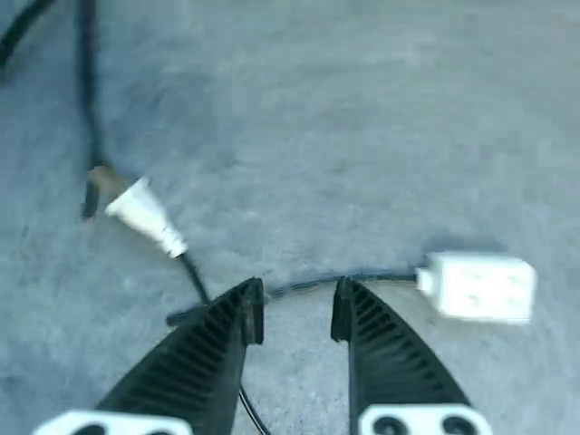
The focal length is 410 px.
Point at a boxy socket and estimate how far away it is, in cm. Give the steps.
Location: (478, 288)
Edges: (474, 320), (478, 253)
Span in pixels = √((478 − 474)² + (320 − 253)²) = 67 px
Actual span ≈ 3.6 cm
Depth = focal length × actual span ÷ span in pixels = 410 × 3.6 ÷ 67 = 22.0 cm
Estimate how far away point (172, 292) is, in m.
0.210
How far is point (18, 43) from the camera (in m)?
0.195
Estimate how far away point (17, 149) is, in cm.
19.7
